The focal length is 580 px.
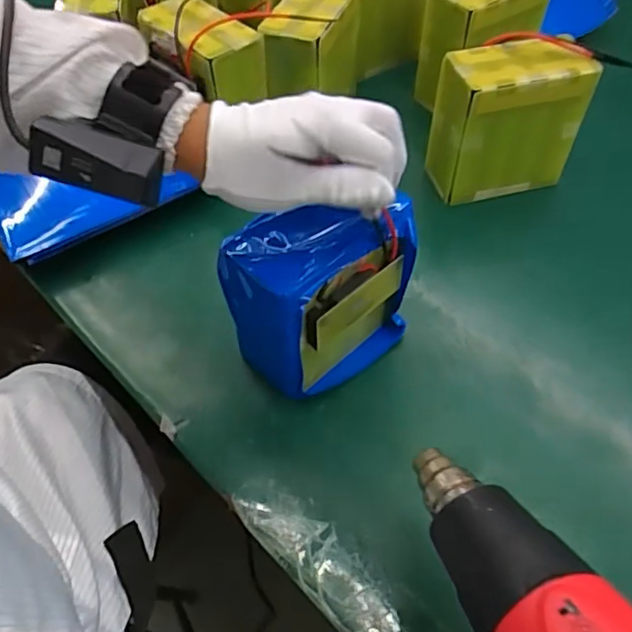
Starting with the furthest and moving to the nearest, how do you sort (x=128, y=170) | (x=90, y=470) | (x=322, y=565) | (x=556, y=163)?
1. (x=556, y=163)
2. (x=90, y=470)
3. (x=322, y=565)
4. (x=128, y=170)

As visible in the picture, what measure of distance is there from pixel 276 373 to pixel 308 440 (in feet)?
0.21

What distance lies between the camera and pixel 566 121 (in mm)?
605

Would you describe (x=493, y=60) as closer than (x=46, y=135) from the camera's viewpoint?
No

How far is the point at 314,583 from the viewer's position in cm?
41.9

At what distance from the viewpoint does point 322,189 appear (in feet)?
1.12

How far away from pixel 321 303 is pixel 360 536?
17.8 cm

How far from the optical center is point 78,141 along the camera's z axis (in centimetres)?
31.0

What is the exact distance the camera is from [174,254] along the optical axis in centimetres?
62.4

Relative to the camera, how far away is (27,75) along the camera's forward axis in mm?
318

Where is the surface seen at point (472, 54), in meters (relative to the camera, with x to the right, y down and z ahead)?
(0.159, -0.265, 0.585)

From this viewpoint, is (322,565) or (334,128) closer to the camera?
(334,128)

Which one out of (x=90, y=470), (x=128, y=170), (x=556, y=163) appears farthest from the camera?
(x=556, y=163)

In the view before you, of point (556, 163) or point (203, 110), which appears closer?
point (203, 110)

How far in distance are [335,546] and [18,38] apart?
1.268 feet

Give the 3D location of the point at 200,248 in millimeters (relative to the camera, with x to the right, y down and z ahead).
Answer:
(-125, -72, 625)

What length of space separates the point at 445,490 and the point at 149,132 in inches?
10.64

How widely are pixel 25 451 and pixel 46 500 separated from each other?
0.06 metres

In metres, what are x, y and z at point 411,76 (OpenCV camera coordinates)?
(0.128, -0.321, 0.777)

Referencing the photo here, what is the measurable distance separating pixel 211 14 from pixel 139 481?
50.8cm

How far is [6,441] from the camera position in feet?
1.65

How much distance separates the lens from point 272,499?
0.45m

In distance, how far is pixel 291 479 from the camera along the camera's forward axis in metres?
0.47
